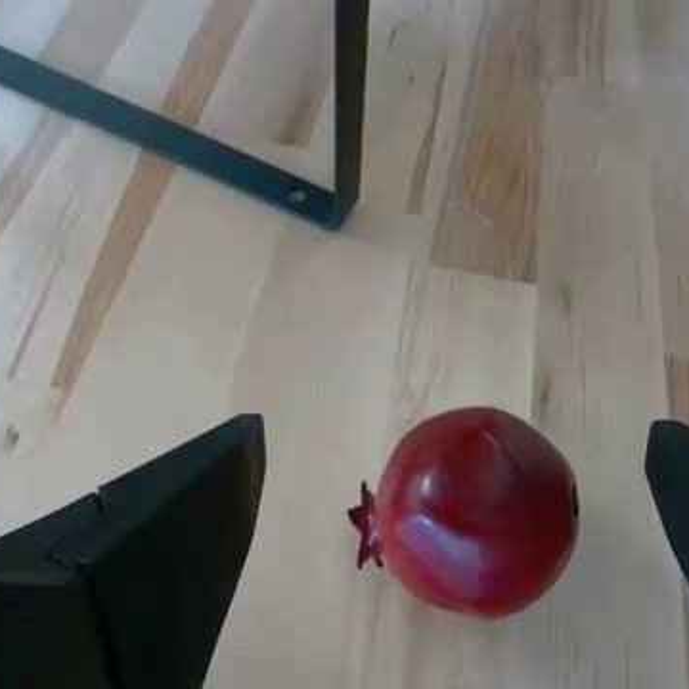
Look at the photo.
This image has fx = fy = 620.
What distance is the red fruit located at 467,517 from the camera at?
0.131m
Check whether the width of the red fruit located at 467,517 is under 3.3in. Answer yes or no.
yes
